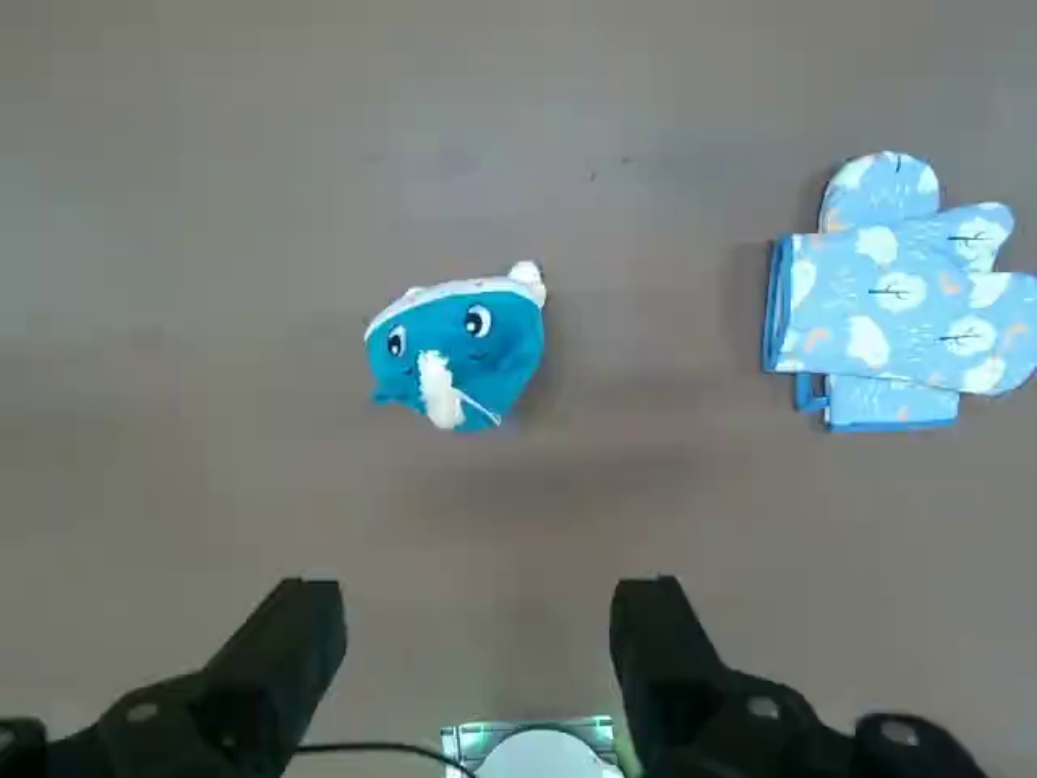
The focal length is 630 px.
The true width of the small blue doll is 13.3 cm.
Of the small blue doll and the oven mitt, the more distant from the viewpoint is the oven mitt.
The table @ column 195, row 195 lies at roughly 59.4 cm from the camera.
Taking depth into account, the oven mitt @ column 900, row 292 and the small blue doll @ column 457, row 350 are 41.6 cm apart.
